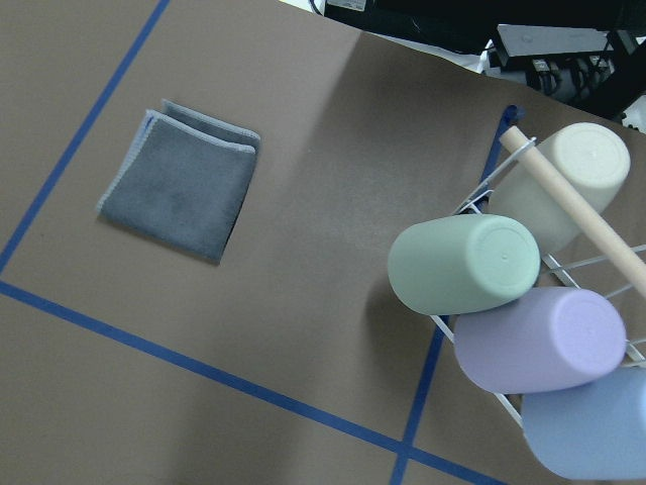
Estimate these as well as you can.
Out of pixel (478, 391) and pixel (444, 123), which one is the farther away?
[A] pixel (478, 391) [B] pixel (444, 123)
[B]

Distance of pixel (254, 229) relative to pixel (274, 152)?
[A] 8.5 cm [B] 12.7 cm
[A]

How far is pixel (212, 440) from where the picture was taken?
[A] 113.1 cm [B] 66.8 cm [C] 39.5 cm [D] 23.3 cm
[C]

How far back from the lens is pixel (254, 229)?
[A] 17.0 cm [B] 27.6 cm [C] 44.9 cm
[C]

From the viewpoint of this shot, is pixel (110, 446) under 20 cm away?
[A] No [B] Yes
[A]

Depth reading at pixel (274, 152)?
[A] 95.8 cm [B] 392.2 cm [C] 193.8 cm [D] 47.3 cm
[D]

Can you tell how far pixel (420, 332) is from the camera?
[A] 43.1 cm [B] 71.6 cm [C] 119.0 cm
[A]

